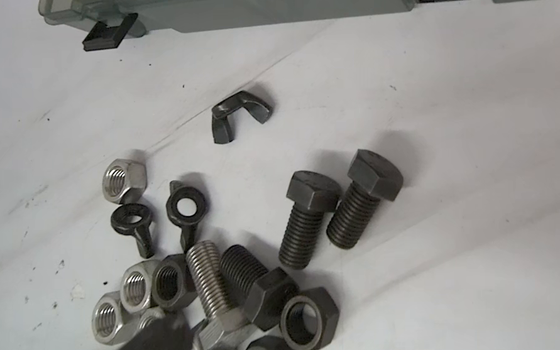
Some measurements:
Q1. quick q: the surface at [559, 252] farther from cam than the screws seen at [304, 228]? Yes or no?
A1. No.

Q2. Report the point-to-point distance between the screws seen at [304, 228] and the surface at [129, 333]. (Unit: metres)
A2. 0.131

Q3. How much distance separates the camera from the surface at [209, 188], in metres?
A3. 0.262

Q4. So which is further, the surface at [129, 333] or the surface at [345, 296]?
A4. surface at [129, 333]

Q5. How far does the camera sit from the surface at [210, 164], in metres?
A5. 0.263

